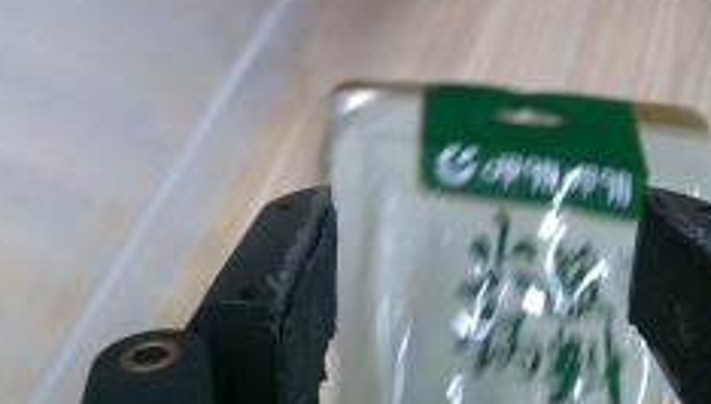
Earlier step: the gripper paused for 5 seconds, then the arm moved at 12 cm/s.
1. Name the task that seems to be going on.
Picking up a packet
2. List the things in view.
Black gripper jaws, a pale packet with a green label, a wood-grain surface
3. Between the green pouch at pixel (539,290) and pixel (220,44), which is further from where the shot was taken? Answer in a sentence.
The farther one is pixel (220,44).
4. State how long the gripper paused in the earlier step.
The gripper paused for 5 seconds.
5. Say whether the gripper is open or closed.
The gripper is open, with its jaws spread apart.
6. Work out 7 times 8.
7 times 8 is 56.
